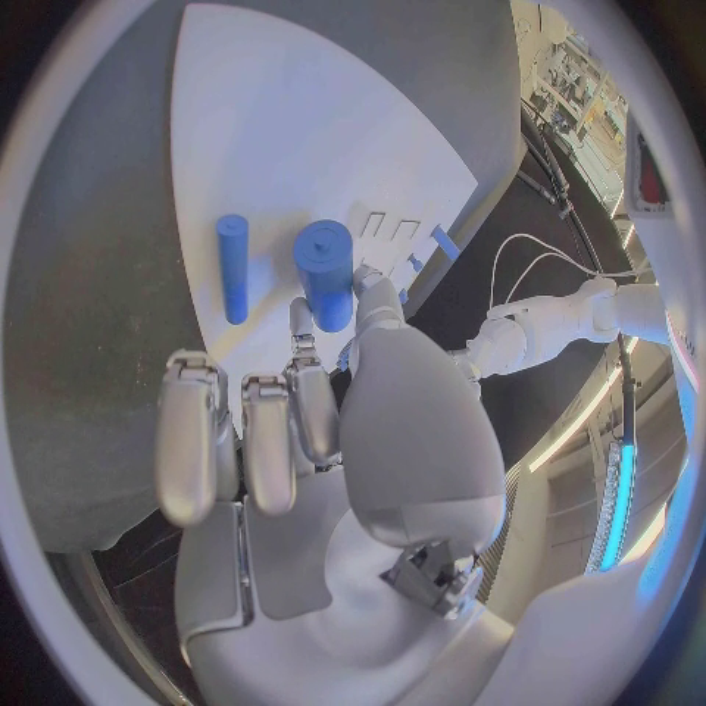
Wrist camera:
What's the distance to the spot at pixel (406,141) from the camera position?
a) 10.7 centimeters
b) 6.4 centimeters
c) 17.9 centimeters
a
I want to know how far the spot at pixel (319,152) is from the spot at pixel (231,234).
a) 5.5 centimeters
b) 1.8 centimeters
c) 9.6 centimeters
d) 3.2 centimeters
a
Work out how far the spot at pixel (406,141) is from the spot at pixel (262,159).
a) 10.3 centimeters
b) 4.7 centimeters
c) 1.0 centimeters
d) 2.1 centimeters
a
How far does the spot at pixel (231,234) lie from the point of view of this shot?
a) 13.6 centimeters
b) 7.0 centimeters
b
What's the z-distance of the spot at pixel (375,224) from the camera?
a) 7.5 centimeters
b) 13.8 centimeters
b
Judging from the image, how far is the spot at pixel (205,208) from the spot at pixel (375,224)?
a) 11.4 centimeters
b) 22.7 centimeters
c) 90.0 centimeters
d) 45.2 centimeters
a
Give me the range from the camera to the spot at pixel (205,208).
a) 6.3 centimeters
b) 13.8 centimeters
a
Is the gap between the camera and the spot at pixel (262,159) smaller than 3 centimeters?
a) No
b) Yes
a
